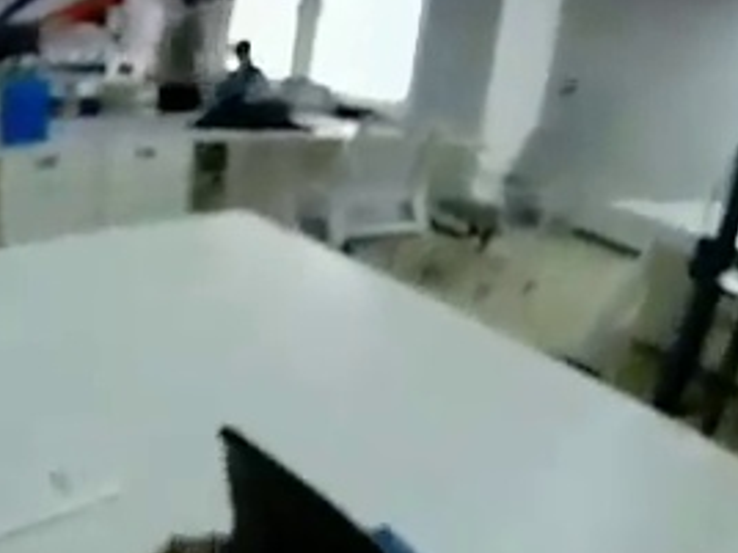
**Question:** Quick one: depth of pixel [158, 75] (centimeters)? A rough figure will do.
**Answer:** 414 cm

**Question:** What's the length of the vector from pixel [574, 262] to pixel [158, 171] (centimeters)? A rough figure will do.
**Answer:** 297 cm

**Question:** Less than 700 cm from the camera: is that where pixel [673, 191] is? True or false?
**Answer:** True

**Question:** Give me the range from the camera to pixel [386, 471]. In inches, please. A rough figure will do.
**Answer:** 15 in

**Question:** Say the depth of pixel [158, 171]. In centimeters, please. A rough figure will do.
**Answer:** 221 cm

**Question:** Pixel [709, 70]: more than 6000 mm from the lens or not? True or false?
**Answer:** False

